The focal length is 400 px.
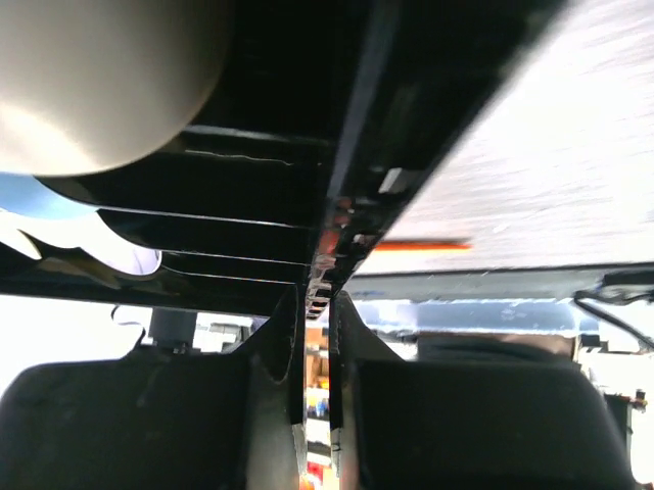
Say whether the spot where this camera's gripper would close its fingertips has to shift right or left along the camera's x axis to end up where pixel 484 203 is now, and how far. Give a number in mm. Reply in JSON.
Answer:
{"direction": "right", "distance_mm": 74}

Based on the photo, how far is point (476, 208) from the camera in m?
0.188

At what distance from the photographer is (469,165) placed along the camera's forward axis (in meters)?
0.147

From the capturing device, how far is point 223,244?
15.0 centimetres

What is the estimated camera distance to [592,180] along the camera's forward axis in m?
0.152

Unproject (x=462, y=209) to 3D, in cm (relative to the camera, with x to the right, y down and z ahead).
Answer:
(6.4, -1.7, 19.1)

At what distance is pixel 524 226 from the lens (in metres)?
0.208

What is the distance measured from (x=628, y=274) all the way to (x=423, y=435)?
335 millimetres

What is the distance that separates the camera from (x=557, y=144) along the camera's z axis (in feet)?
0.423

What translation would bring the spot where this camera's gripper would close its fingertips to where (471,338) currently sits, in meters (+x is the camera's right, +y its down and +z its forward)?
(0.324, 0.193, 0.745)

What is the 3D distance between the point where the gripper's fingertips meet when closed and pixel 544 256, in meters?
0.186

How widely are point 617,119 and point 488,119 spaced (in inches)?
1.43

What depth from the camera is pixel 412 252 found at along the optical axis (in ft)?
0.826

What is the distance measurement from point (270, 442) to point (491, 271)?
0.295 meters

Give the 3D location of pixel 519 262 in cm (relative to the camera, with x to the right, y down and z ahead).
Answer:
(13.6, 1.3, 28.3)

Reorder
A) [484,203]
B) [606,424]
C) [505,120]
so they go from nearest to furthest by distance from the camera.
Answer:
[606,424] < [505,120] < [484,203]

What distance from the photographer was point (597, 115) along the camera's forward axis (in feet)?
0.370

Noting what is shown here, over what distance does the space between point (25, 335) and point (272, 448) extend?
810 mm

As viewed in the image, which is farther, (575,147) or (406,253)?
(406,253)

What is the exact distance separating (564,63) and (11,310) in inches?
32.65

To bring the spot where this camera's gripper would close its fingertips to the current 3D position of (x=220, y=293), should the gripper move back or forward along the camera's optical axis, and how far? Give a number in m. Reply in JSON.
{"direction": "forward", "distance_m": 0.071}

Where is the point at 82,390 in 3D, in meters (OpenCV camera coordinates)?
(-0.020, 0.012, 0.033)

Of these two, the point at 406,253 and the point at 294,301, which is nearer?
the point at 294,301

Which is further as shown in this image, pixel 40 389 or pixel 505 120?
pixel 505 120

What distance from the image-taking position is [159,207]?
4.60 inches

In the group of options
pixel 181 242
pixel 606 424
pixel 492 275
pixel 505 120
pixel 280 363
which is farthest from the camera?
pixel 492 275

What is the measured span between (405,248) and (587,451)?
0.726ft
